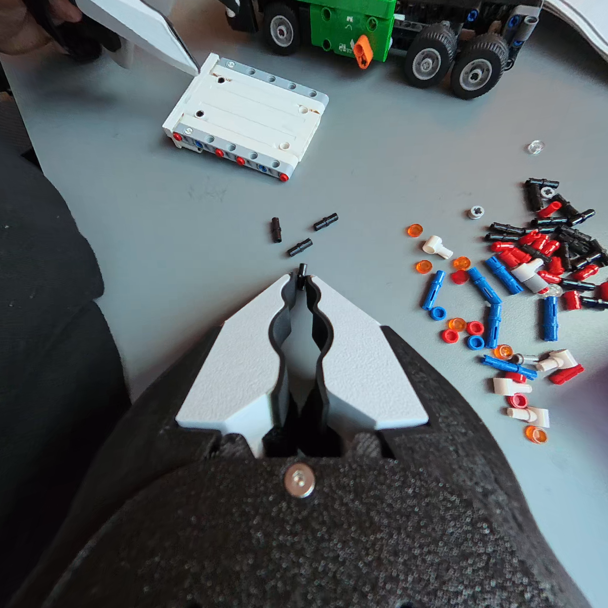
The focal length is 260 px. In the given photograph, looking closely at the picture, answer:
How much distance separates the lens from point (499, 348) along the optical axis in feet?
0.437

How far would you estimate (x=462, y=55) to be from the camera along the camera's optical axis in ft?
0.531

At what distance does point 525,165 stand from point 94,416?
29.6 cm

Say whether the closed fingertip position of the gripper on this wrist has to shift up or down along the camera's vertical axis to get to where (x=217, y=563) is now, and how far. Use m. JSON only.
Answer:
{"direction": "down", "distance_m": 0.056}

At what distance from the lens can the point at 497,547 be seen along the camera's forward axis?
0.135 feet

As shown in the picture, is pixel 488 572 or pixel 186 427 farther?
pixel 186 427

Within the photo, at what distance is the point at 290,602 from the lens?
3.7 cm

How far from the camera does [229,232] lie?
0.169m

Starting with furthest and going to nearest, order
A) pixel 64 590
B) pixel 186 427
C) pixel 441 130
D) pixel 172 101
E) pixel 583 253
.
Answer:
pixel 172 101
pixel 441 130
pixel 583 253
pixel 186 427
pixel 64 590

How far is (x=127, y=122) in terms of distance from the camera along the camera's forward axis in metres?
0.201

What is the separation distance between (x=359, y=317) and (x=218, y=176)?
5.91 inches

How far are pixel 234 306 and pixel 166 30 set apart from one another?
169 millimetres

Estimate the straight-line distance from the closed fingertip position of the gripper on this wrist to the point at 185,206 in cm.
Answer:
9.9

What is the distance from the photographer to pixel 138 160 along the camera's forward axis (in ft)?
0.625

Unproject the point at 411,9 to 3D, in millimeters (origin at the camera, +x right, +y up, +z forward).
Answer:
(71, 195, 169)

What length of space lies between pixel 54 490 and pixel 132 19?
9.95 inches

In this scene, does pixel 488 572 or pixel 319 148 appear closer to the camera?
pixel 488 572

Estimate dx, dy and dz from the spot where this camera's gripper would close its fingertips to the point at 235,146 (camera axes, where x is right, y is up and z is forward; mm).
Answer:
(-46, 91, 20)

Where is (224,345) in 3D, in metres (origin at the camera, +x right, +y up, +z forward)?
(-0.027, -0.014, 0.086)

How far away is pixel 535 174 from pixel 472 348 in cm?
12.2

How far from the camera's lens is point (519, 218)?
0.154 meters

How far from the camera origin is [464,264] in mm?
148

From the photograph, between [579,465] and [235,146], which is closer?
[579,465]

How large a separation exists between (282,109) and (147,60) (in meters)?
0.144

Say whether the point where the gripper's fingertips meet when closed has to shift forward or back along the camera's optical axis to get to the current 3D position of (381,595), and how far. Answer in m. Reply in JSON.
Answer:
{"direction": "back", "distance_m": 0.115}

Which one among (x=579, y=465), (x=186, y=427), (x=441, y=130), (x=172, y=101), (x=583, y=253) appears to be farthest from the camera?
(x=172, y=101)

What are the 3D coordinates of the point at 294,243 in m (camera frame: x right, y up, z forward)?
(-0.006, 0.038, 0.163)
